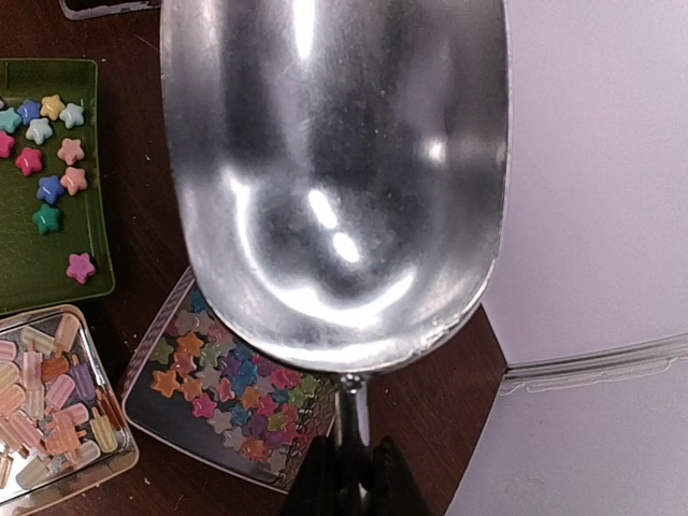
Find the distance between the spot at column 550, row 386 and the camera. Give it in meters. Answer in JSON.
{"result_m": 0.655}
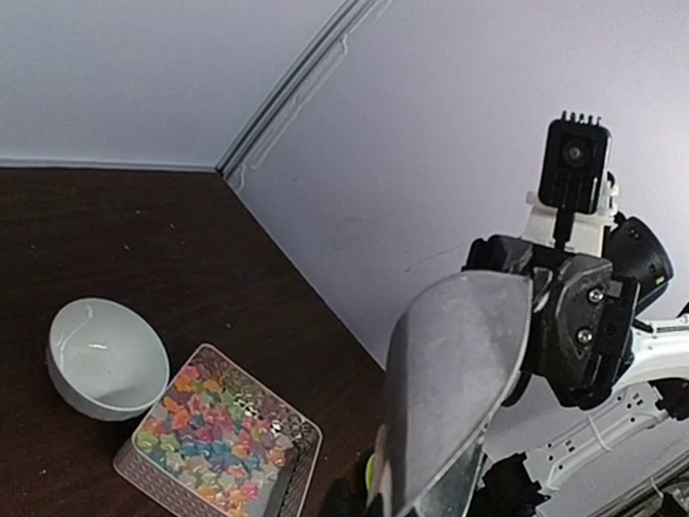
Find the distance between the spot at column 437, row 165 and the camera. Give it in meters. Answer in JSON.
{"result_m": 0.794}
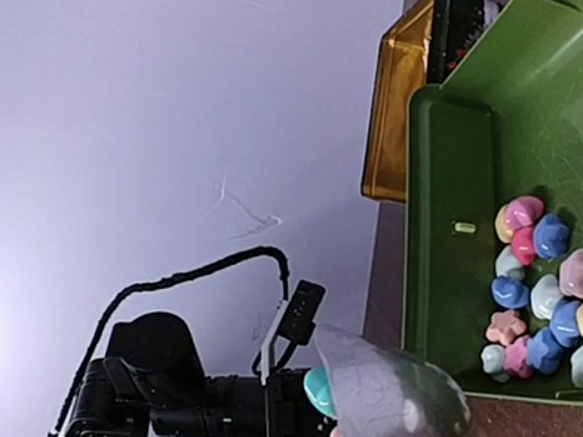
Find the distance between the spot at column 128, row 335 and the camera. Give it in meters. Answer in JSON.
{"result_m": 0.371}
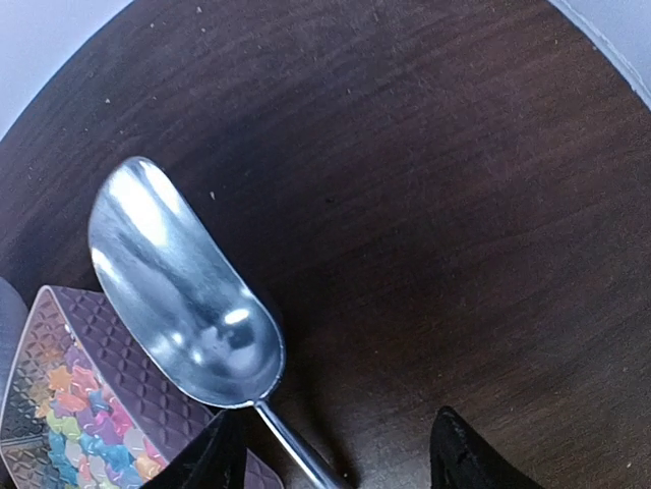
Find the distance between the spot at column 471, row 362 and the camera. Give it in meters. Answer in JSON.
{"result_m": 0.133}
